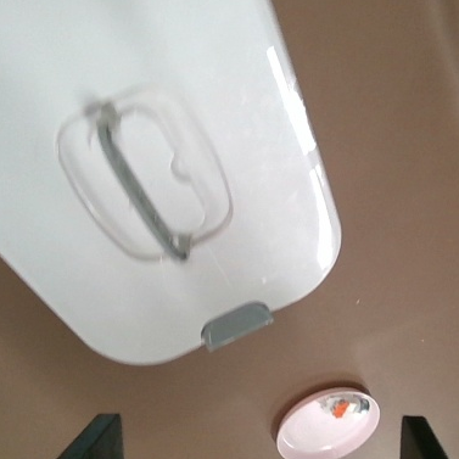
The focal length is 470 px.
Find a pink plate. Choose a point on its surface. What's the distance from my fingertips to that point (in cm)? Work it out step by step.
Where the fingertips would meet: pixel (261, 441), depth ≈ 16.4 cm
Pink plate: pixel (337, 419), depth ≈ 79.6 cm
Forward = object depth - fingertip depth = 79.6 - 16.4 = 63.2 cm
Right of the fingertips ≈ 8.9 cm
Down from the fingertips ≈ 20.1 cm
Distance = sqrt(forward^2 + right^2 + down^2) = sqrt(63.2^2 + 8.9^2 + 20.1^2) = 66.9 cm
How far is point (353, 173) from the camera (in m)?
0.553
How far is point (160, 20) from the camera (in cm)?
27.6
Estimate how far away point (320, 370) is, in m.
0.734
